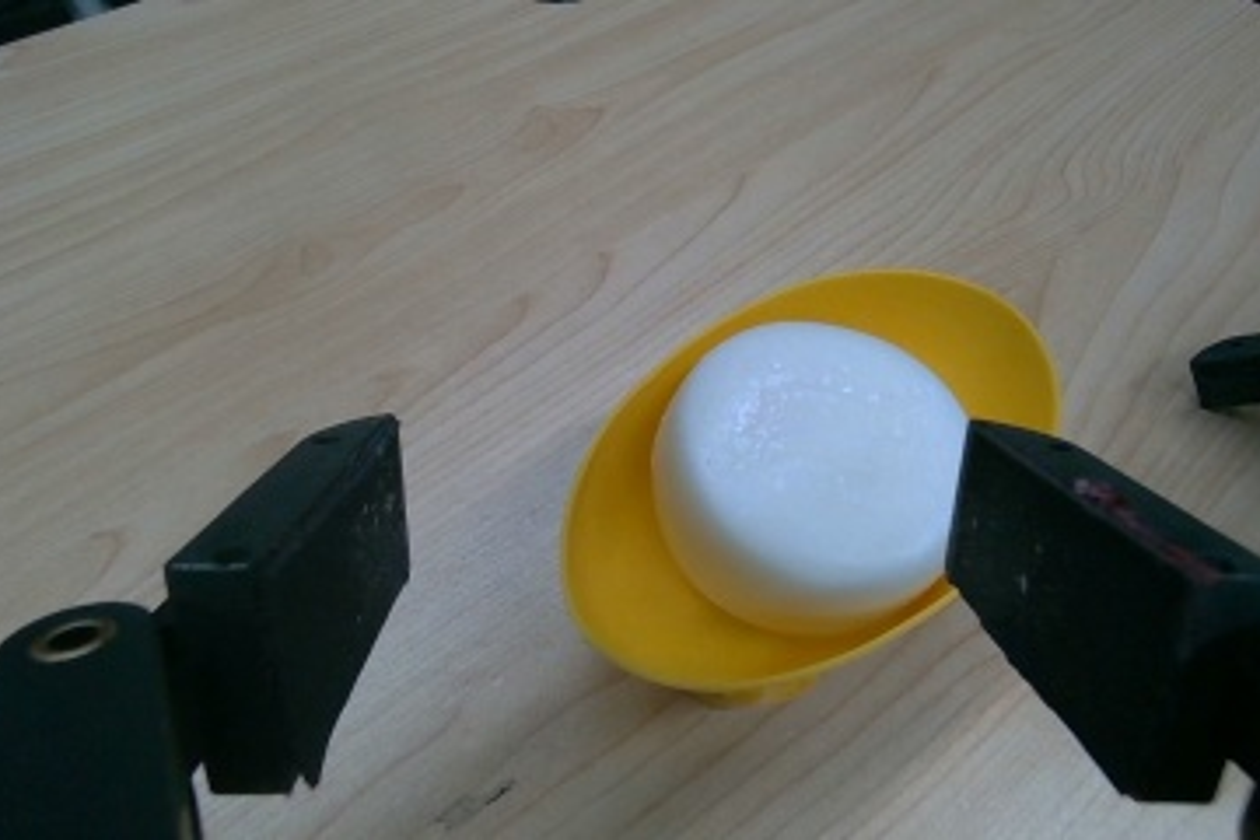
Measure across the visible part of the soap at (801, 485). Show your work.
Actual size ≈ 6.5 cm
Edges: (777, 631), (828, 327)
Size in pixels = √((828 - 777)² + (631 - 327)²) = 308 px
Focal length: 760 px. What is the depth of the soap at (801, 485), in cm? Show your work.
Depth = focal length · actual size / size in pixels = 760 · 6.5 / 308 = 16.0 cm
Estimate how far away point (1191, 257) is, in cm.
26.8
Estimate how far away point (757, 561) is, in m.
0.140
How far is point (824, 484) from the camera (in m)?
0.145
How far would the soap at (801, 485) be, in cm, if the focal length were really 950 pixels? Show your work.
Depth = focal length · actual size / size in pixels = 950 · 6.5 / 308 = 20.0 cm
